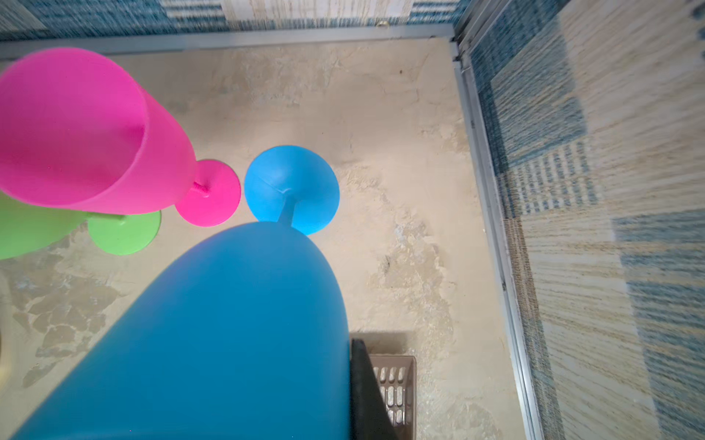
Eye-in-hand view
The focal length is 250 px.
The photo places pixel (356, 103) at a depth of 33.3 cm.
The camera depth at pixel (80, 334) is 26.4 cm.
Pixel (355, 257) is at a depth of 30.8 cm.
